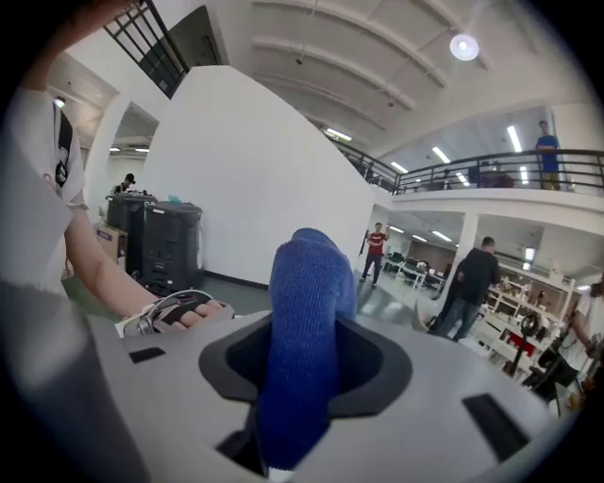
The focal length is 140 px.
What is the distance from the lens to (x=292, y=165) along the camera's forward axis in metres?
1.862

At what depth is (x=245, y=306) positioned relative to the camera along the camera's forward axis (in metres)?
1.602

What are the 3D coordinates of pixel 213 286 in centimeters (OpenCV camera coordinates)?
(-126.6, 62.1, 173.6)

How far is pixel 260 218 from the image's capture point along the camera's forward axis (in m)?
1.917

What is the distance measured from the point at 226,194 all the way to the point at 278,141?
1.044 meters

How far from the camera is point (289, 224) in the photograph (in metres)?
2.020

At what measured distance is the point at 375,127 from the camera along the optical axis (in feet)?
15.591

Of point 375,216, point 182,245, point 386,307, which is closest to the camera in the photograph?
point 182,245

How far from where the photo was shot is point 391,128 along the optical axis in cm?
426.6

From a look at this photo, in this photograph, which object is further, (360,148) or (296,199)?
(360,148)

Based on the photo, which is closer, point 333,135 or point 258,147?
point 258,147

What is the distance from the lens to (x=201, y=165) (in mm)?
1568

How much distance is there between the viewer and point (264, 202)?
74.12 inches

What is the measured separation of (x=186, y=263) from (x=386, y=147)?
7.003m

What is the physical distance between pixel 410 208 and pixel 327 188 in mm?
2798

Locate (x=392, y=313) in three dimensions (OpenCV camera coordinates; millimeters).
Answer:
(1765, 1459, 2441)

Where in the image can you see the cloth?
(308,320)

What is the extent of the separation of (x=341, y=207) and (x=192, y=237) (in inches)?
80.33
